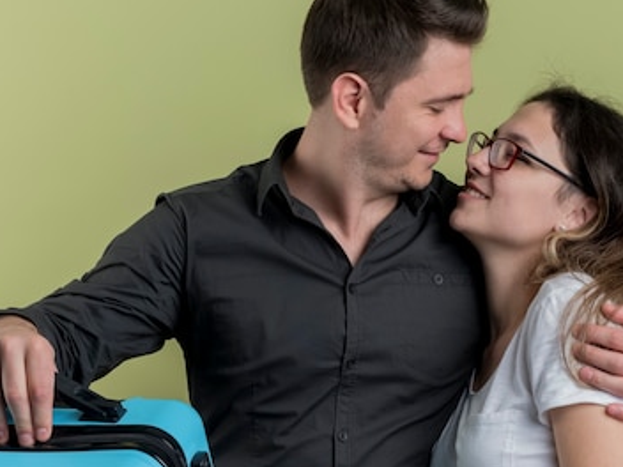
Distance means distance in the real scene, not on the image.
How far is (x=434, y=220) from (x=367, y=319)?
195mm

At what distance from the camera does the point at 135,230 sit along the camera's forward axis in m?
1.81

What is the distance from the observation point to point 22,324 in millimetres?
1500

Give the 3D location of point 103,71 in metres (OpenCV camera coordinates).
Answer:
(-0.36, -0.28, 2.30)

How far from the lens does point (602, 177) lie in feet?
5.54

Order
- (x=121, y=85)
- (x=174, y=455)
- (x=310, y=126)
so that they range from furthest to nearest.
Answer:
1. (x=121, y=85)
2. (x=310, y=126)
3. (x=174, y=455)

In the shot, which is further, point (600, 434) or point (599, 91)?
point (599, 91)

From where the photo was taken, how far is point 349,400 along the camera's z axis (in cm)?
177

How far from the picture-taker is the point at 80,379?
5.47ft

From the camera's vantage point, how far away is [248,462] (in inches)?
70.3

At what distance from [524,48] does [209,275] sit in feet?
2.36

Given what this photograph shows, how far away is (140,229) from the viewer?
1812 mm

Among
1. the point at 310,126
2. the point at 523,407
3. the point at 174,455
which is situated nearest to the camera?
the point at 174,455

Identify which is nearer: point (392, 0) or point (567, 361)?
point (567, 361)

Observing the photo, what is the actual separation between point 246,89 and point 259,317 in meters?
0.60

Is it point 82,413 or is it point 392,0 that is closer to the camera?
point 82,413

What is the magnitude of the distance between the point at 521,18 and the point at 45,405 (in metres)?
1.16

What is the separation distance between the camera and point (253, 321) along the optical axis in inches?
70.0

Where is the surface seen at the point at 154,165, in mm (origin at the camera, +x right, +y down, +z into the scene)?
(-269, -117, 2297)

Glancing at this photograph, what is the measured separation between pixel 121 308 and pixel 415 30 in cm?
54

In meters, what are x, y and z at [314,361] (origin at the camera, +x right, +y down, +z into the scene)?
(0.00, 0.17, 1.76)

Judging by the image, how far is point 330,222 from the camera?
183 centimetres

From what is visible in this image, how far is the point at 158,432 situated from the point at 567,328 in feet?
1.66
